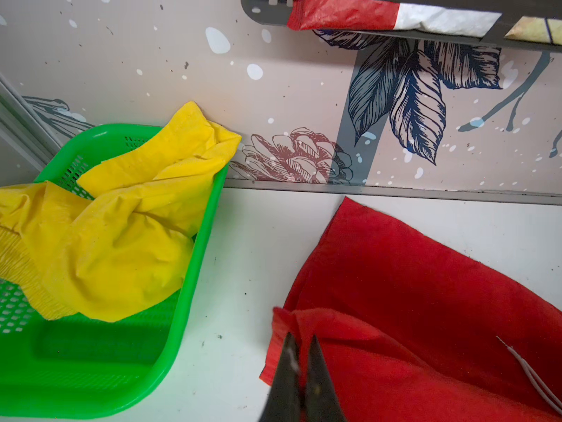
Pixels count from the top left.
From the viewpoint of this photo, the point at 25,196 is thirty-two centimetres away.
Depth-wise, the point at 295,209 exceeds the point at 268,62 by twelve centimetres.
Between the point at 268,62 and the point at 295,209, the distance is twenty-four centimetres.
